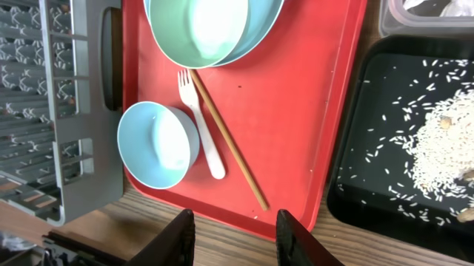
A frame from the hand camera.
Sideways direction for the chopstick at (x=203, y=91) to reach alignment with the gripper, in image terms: right.
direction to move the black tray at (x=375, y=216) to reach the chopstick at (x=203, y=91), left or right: left
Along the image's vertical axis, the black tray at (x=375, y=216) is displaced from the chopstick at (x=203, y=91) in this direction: down.
